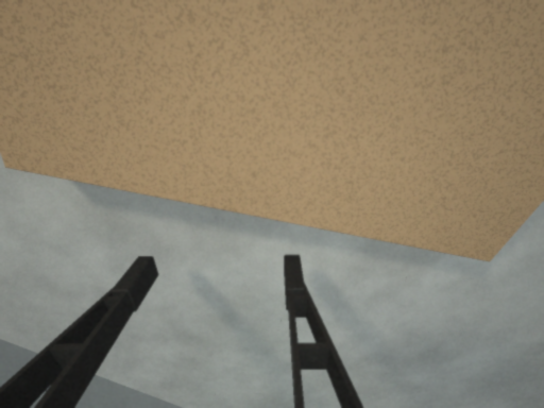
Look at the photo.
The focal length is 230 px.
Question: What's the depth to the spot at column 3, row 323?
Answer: approx. 7.0 inches

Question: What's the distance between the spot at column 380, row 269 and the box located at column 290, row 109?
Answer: approx. 4.7 inches

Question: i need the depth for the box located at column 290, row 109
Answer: approx. 3.5 inches

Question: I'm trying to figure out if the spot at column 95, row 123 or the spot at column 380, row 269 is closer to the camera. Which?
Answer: the spot at column 95, row 123

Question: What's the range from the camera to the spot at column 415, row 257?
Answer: approx. 5.8 inches

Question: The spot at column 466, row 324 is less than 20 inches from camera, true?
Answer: yep

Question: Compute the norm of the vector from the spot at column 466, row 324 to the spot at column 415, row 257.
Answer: approx. 3.5 inches

